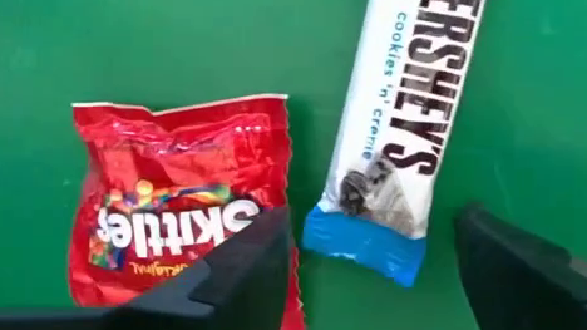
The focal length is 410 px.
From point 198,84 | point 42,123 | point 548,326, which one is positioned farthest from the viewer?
point 42,123

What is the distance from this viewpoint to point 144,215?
0.416 ft

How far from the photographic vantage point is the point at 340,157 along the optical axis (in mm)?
104

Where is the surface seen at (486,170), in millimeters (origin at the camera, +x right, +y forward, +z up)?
(50, 101, -1)

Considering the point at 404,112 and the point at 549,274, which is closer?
the point at 549,274

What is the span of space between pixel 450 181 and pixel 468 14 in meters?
0.04

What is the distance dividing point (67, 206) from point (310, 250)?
3.56 inches

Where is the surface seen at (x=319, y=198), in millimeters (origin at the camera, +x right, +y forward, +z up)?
(8, 118, -10)

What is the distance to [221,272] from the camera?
0.233ft

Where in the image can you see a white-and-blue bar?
(399, 103)

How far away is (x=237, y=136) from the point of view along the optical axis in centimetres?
11.5

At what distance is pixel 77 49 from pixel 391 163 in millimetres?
113

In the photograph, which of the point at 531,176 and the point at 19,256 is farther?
the point at 19,256

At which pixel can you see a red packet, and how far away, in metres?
(177, 217), 0.123 metres

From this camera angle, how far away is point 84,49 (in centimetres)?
14.2

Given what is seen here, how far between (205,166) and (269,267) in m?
0.05

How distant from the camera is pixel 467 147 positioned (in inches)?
4.02

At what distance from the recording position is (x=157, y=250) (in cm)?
12.7

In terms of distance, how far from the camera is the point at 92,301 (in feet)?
0.47
